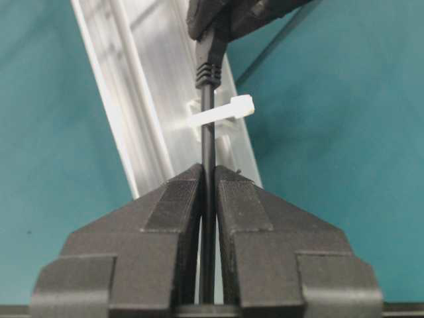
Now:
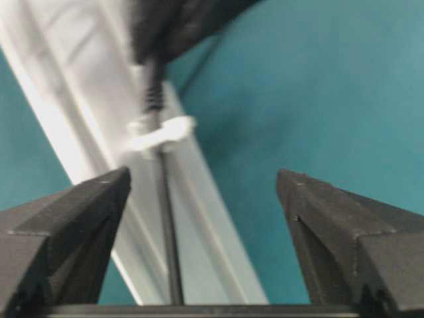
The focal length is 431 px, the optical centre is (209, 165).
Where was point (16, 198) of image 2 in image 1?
[57, 157]
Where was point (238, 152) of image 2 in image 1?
[285, 149]
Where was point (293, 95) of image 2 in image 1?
[351, 100]
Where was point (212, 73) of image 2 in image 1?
[272, 64]
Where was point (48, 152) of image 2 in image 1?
[96, 116]
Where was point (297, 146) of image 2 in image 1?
[346, 153]
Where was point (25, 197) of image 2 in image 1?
[66, 158]
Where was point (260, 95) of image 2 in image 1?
[316, 95]
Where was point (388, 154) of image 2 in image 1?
out of view
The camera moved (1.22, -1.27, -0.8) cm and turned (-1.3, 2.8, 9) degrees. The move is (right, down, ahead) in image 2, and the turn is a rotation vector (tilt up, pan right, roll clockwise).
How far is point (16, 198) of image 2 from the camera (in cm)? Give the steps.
Match in image 1: (57, 157)
Lens distortion: small
With the camera's turn undone = (57, 157) rotated by (1.3, -2.8, -9) degrees = (33, 173)
Parallax in y = 173 - 198 = -25 px
Pixels from centre = 173 - 165 = 8 px
Depth = (focal length * move down - pixels from centre * move ahead) / parallax = (431 * (-1.27) - 8 * (-0.8)) / (-25) = (-547.37 - (-6.4)) / (-25) = -540.97 / (-25) = 21.6 cm
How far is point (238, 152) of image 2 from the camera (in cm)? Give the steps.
Match in image 1: (285, 149)
Lens distortion: small
With the camera's turn undone = (285, 149) rotated by (1.3, -2.8, -9) degrees = (259, 129)
Parallax in y = 129 - 152 = -23 px
Pixels from centre = 129 - 165 = -36 px
Depth = (focal length * move down - pixels from centre * move ahead) / parallax = (431 * (-1.27) - (-36) * (-0.8)) / (-23) = (-547.37 - 28.8) / (-23) = -576.17 / (-23) = 25.1 cm
